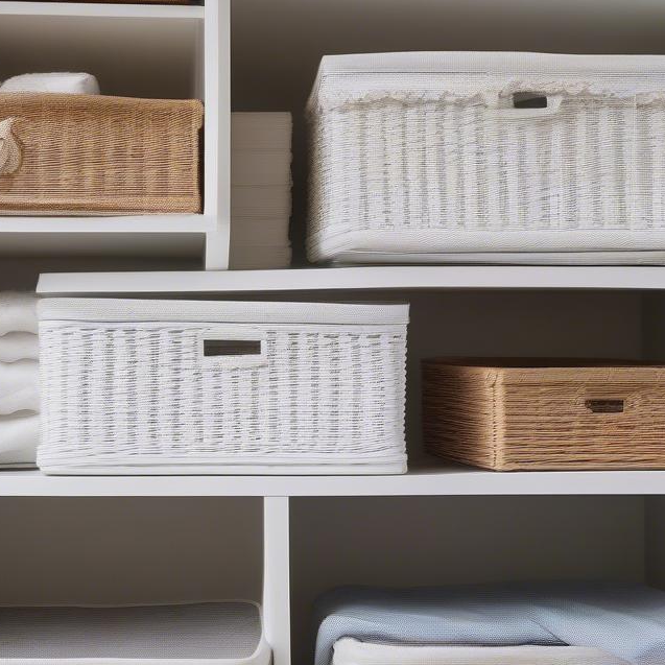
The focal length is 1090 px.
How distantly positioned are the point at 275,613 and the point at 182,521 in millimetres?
411

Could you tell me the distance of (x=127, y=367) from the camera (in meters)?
1.17

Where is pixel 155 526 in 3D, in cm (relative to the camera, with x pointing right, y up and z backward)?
(-25, -28, -155)

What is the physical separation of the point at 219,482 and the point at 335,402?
154 millimetres

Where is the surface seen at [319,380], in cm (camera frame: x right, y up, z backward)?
(-1, -5, -119)

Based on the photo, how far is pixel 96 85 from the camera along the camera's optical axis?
4.08 feet

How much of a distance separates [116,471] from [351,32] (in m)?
0.65

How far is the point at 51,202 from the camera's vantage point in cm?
117

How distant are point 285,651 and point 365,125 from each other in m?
0.58

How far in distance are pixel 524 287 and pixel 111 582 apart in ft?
2.41

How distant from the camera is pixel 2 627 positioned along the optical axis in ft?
4.32

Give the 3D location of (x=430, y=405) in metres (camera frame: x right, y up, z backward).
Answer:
(0.13, -0.10, -1.47)

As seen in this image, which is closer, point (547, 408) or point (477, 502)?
point (547, 408)

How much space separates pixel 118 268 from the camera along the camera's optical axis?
1.54 metres

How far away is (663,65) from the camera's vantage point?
1.25 metres

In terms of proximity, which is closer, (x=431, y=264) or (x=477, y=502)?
(x=431, y=264)

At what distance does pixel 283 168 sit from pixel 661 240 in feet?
1.45

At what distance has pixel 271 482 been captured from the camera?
3.82 feet

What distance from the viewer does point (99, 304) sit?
1.17 metres

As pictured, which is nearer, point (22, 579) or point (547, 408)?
point (547, 408)

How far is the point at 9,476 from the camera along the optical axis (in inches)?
45.5
